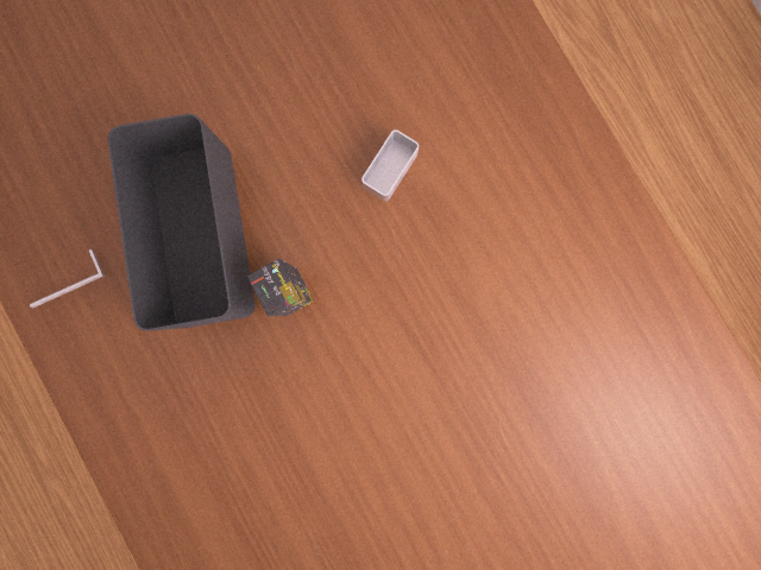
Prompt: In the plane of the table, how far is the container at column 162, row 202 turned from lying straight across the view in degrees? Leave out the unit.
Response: 80

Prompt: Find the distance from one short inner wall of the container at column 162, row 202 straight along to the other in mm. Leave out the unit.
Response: 183

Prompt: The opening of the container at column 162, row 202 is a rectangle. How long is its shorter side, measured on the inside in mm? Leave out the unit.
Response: 82

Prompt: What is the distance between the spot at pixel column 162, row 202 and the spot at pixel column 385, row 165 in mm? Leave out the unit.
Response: 239

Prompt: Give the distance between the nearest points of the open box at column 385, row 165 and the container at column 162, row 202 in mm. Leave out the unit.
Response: 132

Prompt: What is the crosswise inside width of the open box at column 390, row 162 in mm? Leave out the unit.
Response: 29

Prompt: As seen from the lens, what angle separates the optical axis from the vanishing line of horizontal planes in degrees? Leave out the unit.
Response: 87

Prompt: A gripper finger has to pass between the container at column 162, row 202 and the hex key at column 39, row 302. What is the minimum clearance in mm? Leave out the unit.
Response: 63

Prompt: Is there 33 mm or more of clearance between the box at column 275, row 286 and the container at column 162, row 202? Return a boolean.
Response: False

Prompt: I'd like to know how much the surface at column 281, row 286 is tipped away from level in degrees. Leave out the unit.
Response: 0

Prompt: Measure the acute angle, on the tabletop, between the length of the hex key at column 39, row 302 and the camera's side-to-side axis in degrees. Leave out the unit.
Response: 25

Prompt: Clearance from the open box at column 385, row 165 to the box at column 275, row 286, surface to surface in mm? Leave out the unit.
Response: 109

